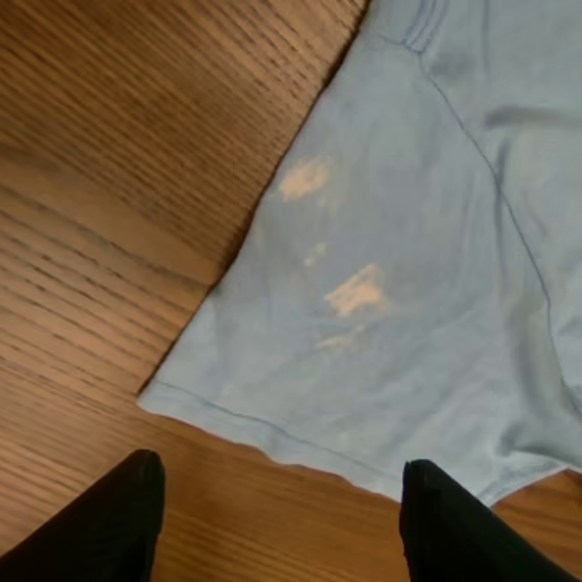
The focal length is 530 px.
how far forward must the claw go to be level with the light blue T-shirt at (501, 307)
Reply in plain English.
=> Approx. 13.3 centimetres.
If the gripper were to line up with the light blue T-shirt at (501, 307), would it shift left or right? Reply in plain English.
=> Right, that's it.
